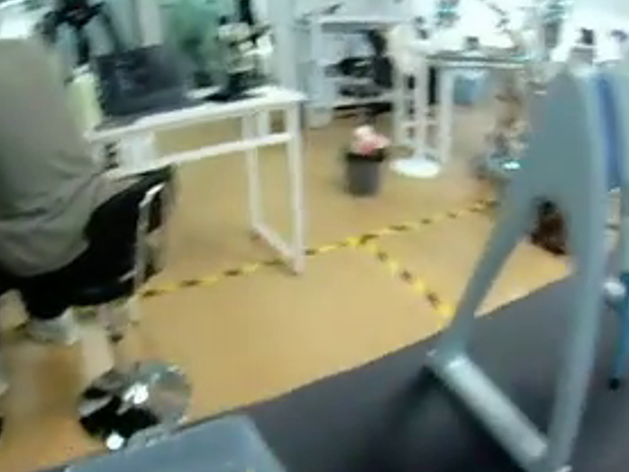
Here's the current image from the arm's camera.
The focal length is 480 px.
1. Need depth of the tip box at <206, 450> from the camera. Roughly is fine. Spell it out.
thirty centimetres
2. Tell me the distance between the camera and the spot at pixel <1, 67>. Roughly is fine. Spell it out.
ninety-two centimetres
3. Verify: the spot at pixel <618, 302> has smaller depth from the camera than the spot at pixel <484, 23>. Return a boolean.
true
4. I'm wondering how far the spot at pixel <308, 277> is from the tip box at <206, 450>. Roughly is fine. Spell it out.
one hundred seventy-two centimetres
